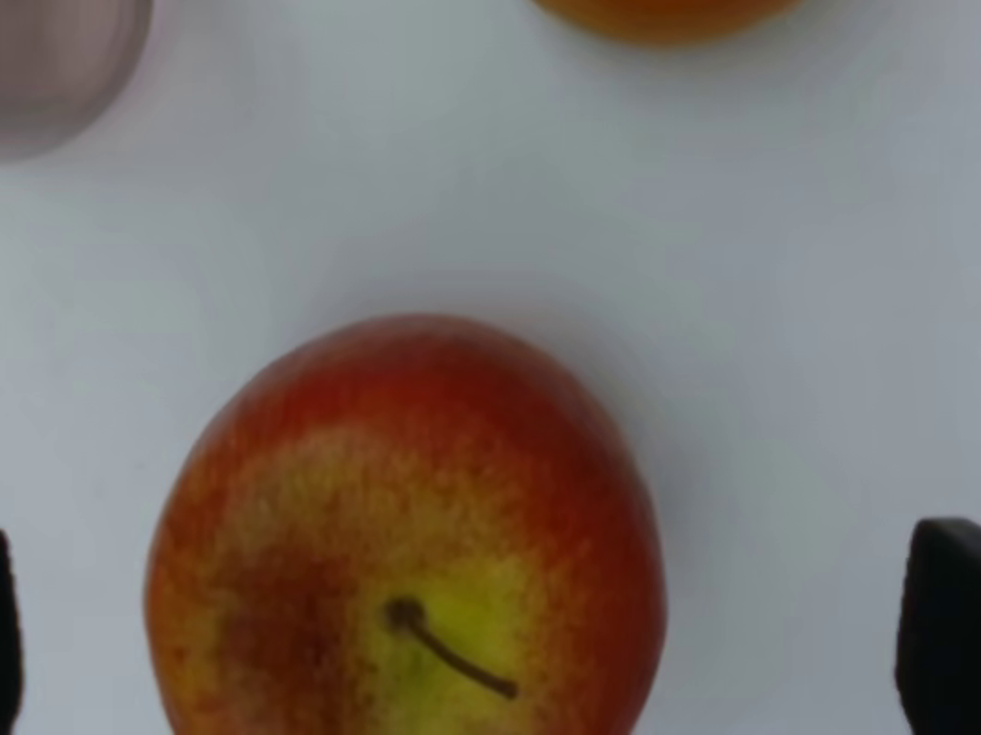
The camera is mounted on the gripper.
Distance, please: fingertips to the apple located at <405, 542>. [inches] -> 1.1
